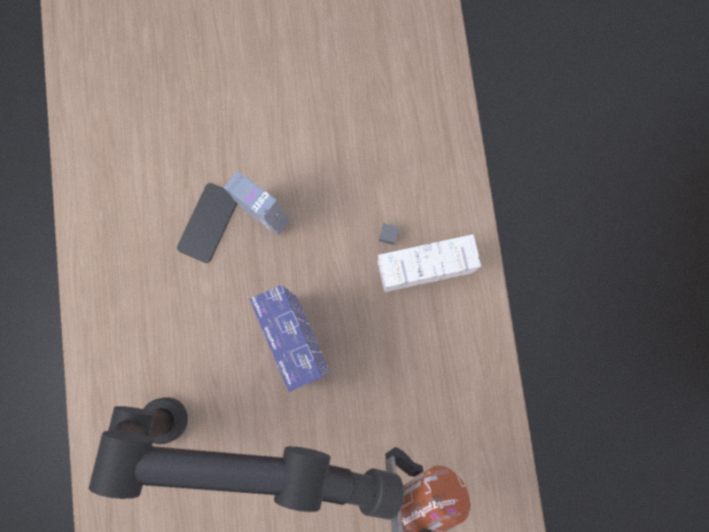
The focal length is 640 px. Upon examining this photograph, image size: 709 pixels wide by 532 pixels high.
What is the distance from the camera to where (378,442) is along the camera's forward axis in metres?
1.24

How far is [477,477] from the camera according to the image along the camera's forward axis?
122.7 cm

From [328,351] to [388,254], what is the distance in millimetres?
238

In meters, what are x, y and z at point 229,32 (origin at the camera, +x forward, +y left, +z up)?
(1.361, 0.268, 0.500)

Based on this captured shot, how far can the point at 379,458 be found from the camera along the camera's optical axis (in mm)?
1236

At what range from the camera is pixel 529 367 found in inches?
81.05

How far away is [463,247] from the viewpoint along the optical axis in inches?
46.55

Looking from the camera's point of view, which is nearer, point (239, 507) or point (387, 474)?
point (387, 474)

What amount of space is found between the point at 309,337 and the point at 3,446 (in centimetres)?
147.7

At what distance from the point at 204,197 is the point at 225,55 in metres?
0.31

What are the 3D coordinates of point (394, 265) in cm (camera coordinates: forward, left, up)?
(118.1, -7.5, 0.1)

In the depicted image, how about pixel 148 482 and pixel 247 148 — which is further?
pixel 247 148

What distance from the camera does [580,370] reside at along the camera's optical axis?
205.4cm

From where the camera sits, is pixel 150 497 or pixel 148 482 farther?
pixel 150 497

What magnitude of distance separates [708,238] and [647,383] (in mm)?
523

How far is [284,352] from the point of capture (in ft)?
3.40

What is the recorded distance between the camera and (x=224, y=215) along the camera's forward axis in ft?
4.26

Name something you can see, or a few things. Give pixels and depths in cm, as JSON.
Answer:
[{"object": "box", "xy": [289, 337], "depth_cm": 103.8}, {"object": "cube", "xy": [388, 234], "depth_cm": 126.1}, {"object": "jar", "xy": [434, 501], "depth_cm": 93.4}]
